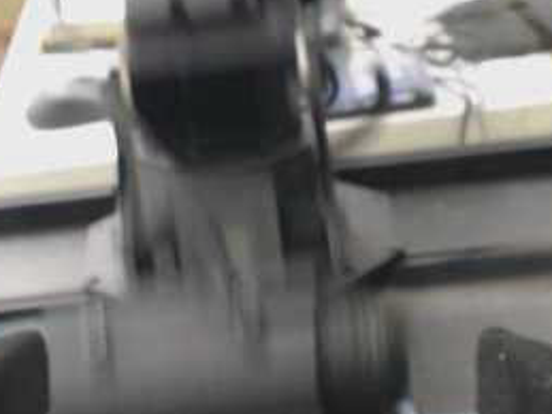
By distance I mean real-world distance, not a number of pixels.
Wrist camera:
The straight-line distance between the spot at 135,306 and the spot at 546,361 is 16.7 cm.
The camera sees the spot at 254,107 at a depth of 36.8 cm.
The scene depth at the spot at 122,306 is 29.2 cm.
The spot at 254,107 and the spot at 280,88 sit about 0.8 cm from each other.
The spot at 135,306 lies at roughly 29.2 cm from the camera.
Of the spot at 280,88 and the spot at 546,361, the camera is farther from the spot at 280,88.
